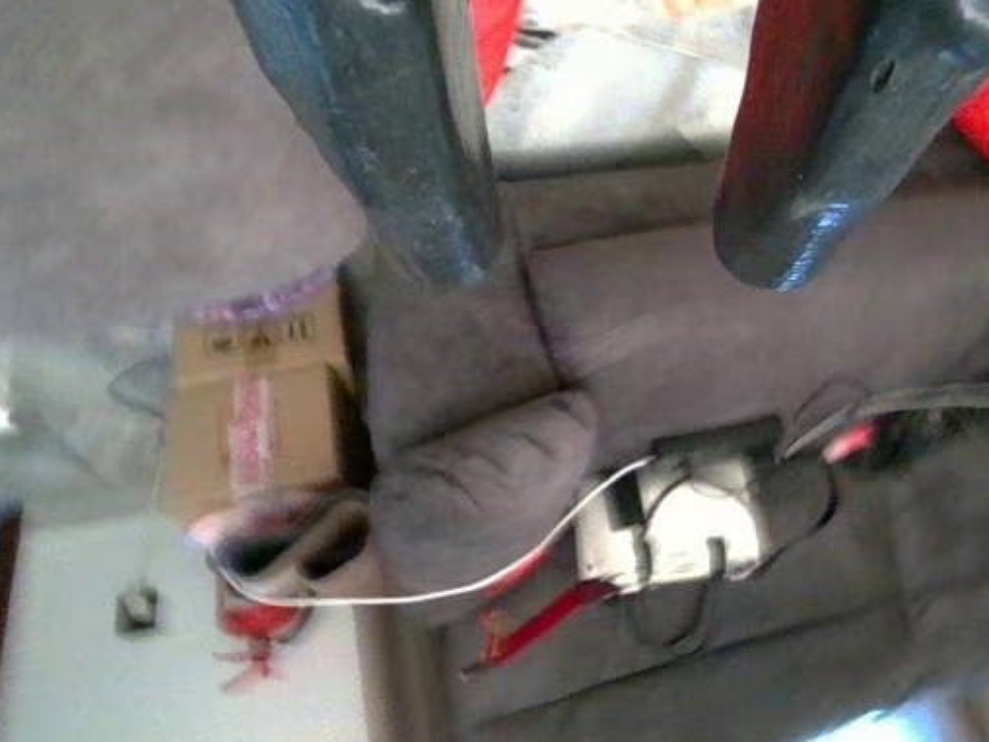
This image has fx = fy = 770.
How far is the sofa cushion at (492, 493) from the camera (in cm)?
89.6
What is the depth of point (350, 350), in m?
1.155
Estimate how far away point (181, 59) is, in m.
0.312
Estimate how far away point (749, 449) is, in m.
1.155
